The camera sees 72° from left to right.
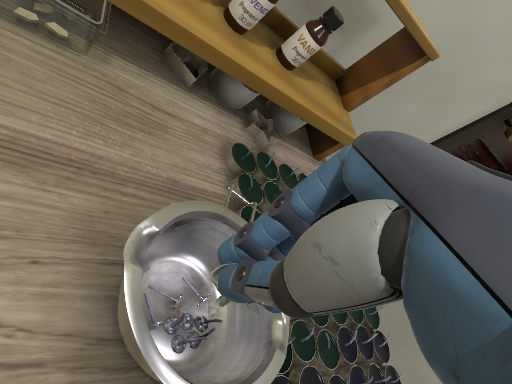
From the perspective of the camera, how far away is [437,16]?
0.562 metres

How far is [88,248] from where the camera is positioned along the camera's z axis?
9.66 inches

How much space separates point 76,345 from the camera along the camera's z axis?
0.215 meters

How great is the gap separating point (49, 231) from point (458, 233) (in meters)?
0.241

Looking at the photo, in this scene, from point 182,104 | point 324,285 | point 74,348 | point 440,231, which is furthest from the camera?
point 182,104

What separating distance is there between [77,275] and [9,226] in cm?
5.0

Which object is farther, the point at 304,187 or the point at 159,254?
the point at 159,254

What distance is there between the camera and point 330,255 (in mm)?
84

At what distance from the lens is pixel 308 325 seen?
13.99 inches

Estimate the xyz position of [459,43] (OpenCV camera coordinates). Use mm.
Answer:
(355, -259, 619)

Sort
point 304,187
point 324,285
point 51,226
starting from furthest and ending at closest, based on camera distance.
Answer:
point 51,226
point 304,187
point 324,285

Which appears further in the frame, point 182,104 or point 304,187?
point 182,104

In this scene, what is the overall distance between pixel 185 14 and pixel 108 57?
0.273 ft

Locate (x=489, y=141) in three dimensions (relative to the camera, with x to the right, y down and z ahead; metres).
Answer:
(0.626, -0.135, 0.952)

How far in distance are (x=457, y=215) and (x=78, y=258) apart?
0.236 meters

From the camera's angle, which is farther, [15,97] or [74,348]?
[15,97]

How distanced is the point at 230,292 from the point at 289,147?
397mm

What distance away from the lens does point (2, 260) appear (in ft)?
0.678

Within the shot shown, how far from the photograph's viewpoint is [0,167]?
227 millimetres

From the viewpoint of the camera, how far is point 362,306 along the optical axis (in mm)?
87

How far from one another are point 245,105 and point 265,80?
0.301 ft

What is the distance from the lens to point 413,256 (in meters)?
0.069

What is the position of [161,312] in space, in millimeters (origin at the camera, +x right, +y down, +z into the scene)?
(-69, 88, 260)
